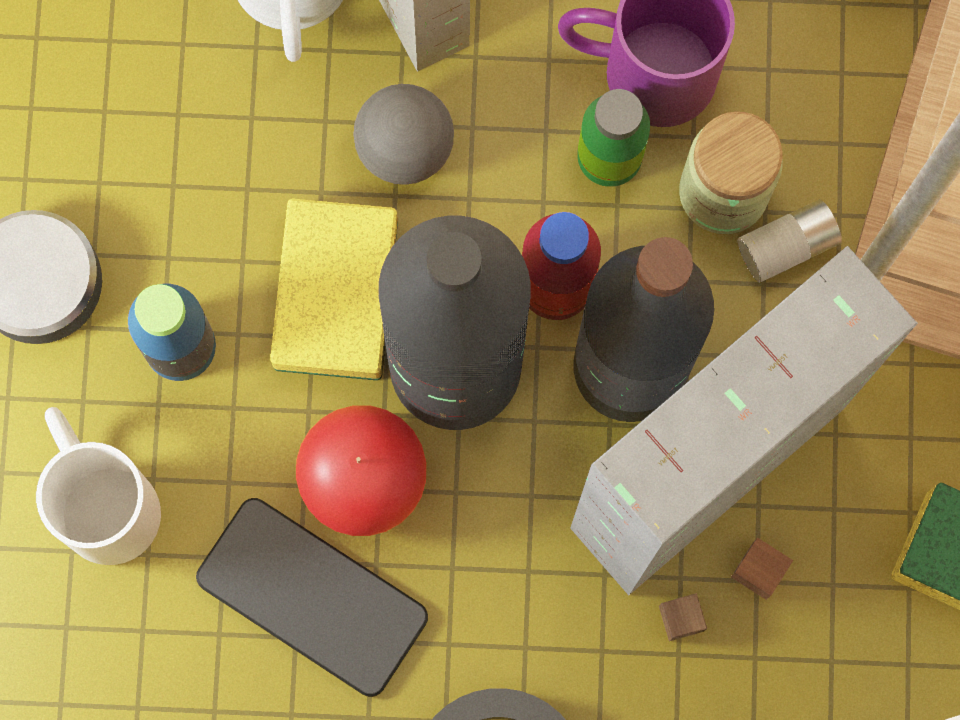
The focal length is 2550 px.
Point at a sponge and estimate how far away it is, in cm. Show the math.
Pixel: (332, 289)
Edges: (325, 375), (343, 203)
Apparent size = √((343 - 325)² + (375 - 203)²) = 173 px
Actual size ≈ 11.5 cm
Depth = focal length · actual size / apparent size = 2550 · 11.5 / 173 = 169.5 cm
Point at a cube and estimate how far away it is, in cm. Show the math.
Pixel: (762, 568)
Edges: (749, 588), (774, 549)
Apparent size = √((774 - 749)² + (588 - 549)²) = 46 px
Actual size ≈ 3.0 cm
Depth = focal length · actual size / apparent size = 2550 · 3.0 / 46 = 166.3 cm
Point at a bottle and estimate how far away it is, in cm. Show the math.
Pixel: (642, 329)
Edges: (586, 301), (698, 355)
Apparent size = √((698 - 586)² + (355 - 301)²) = 124 px
Actual size ≈ 7.4 cm
Depth = focal length · actual size / apparent size = 2550 · 7.4 / 124 = 152.2 cm
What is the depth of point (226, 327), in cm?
170.1
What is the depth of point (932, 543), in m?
1.64
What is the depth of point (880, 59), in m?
1.74
